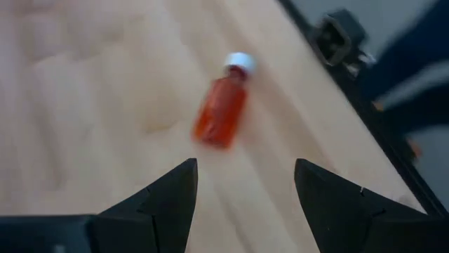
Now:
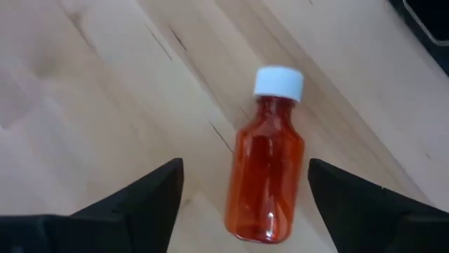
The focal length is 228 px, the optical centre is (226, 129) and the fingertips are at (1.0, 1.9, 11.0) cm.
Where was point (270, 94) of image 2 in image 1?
[235, 65]
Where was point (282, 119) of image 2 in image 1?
[239, 80]
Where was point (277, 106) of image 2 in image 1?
[237, 73]
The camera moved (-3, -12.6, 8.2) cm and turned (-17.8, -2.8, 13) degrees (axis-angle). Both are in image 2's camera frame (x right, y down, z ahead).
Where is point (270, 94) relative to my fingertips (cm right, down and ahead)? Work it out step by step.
Same point in image 1: (235, 65)
Lens distortion: small
With the camera's turn undone = (235, 65) rotated by (17.8, 2.8, -13) degrees = (223, -23)
Shift in y = -23 - 94 = -117 px
Pixels from centre = -23 - 129 = -152 px
Depth = (focal length × move down - pixels from centre × move ahead) / shift = (228 × (-12.6) - (-152) × 8.2) / (-117) = (-2872.8 - (-1246.4)) / (-117) = -1626.4 / (-117) = 13.9 cm
Right of the camera = (x - centre x) × depth / focal length = (270 - 226) × 13.9 / 228 = 2.7 cm
Down from the camera = (y - centre y) × depth / focal length = (94 - 129) × 13.9 / 228 = -2.1 cm
From the fingertips = (right, down, depth) - fingertips = (2.7, -2.1, 13.9) - (1.0, 1.9, 11.0) = (1.7, -4.0, 2.9) cm
Between the fingers? no
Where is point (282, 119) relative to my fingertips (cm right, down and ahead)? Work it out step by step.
Same point in image 1: (239, 80)
Lens distortion: small
With the camera's turn undone = (239, 80) rotated by (17.8, 2.8, -13) degrees = (231, -5)
Shift in y = -5 - 119 = -124 px
Pixels from centre = -5 - 129 = -134 px
Depth = (focal length × move down - pixels from centre × move ahead) / shift = (228 × (-12.6) - (-134) × 8.2) / (-124) = (-2872.8 - (-1098.8)) / (-124) = -1774 / (-124) = 14.3 cm
Right of the camera = (x - centre x) × depth / focal length = (282 - 226) × 14.3 / 228 = 3.5 cm
Down from the camera = (y - centre y) × depth / focal length = (119 - 129) × 14.3 / 228 = -0.6 cm
From the fingertips = (right, down, depth) - fingertips = (3.5, -0.6, 14.3) - (1.0, 1.9, 11.0) = (2.5, -2.5, 3.3) cm
Between the fingers? no
